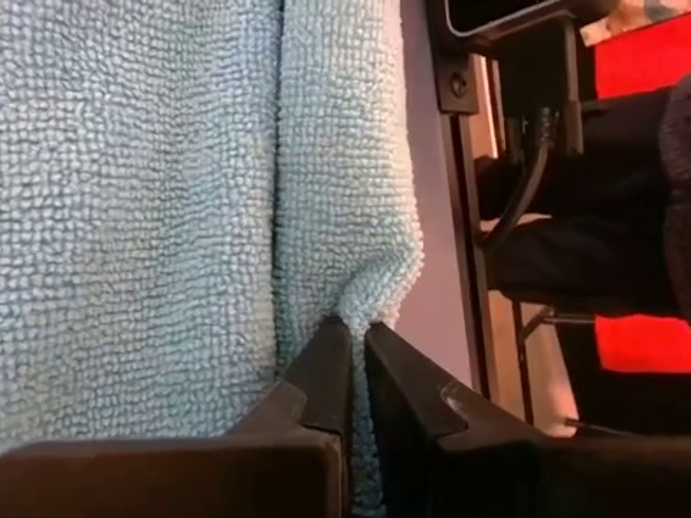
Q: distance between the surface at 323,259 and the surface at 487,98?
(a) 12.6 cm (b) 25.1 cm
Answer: (a) 12.6 cm
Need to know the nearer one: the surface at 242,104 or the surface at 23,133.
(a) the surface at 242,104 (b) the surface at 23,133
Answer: (b) the surface at 23,133
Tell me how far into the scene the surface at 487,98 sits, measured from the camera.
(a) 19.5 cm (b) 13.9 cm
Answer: (a) 19.5 cm
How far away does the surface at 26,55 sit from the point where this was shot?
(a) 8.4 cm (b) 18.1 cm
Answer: (a) 8.4 cm
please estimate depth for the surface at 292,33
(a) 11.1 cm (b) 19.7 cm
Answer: (a) 11.1 cm
